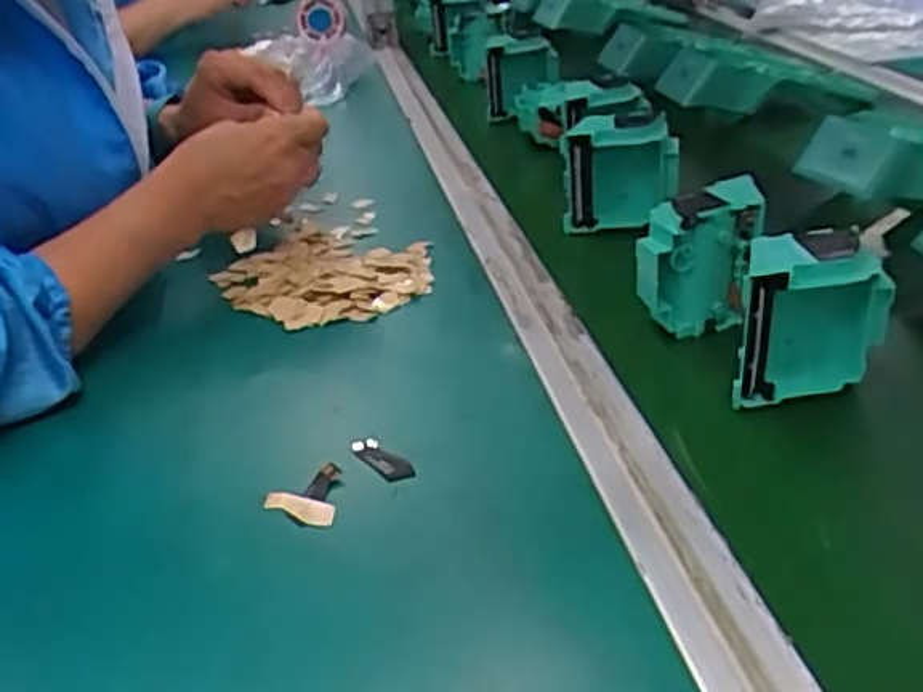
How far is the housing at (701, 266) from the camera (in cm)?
51.1
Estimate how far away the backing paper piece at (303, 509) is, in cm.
41.2
